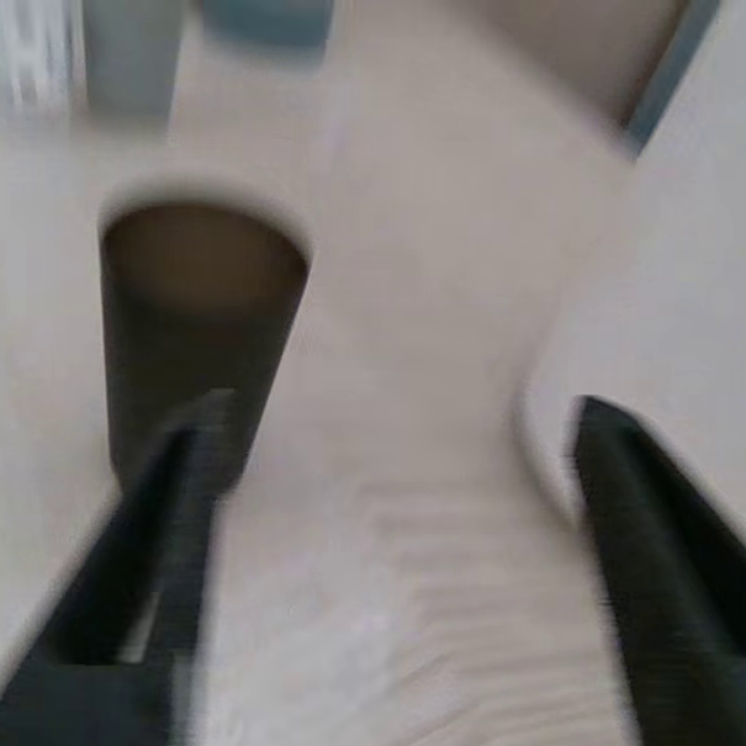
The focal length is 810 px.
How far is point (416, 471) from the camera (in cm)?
38.1
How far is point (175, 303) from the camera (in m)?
0.273
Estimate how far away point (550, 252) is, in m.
0.556
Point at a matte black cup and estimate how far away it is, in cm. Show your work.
Position in the image: (204, 263)
Edges: (105, 343), (285, 343)
Size in the image = 285 - 105 = 180 px
Real size ≈ 6.7 cm
Depth = focal length * real size / size in the image = 810 * 6.7 / 180 = 30.1 cm
